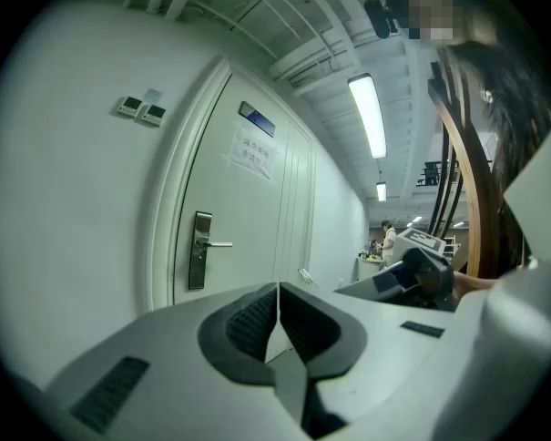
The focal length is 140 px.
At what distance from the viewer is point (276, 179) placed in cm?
87.2

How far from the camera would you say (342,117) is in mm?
1338

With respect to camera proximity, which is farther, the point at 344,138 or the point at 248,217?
the point at 344,138

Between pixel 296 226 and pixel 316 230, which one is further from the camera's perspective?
pixel 316 230

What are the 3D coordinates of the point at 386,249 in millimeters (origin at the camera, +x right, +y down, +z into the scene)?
(2265, 599, 2335)

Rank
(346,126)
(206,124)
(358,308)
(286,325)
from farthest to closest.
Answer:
(346,126), (206,124), (286,325), (358,308)

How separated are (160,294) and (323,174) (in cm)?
164.8

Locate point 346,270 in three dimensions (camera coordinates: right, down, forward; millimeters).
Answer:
(1275, 900, 2242)

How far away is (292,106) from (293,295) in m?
1.446

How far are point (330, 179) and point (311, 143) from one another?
1.855ft

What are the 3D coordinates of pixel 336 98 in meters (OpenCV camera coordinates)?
(0.659, -1.311, 1.110)

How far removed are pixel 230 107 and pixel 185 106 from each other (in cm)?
25.2

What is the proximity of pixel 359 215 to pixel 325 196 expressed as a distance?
207.8cm

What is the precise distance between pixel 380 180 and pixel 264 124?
3201 millimetres

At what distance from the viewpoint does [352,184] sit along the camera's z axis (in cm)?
253.6

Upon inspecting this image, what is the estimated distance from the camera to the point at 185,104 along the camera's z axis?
17.04 inches

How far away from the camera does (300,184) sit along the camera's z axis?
42.35 inches

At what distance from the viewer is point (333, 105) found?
1204 mm

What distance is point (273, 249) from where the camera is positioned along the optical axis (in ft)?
2.831

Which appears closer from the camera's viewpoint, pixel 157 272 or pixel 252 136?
pixel 157 272

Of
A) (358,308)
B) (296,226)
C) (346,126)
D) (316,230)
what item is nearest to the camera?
(358,308)

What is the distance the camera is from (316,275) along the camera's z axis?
1358 mm

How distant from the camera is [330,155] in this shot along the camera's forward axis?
1.631m
